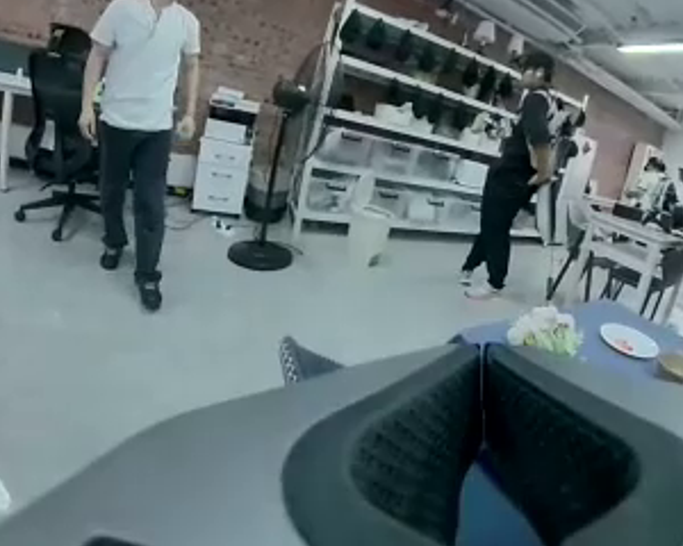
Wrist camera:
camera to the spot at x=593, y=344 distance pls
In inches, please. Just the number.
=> 27.6
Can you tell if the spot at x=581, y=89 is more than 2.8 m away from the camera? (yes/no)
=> yes
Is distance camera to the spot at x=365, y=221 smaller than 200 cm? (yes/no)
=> no
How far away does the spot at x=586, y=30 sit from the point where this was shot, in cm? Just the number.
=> 276.5
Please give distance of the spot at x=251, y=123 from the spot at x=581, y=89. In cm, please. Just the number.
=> 435.7
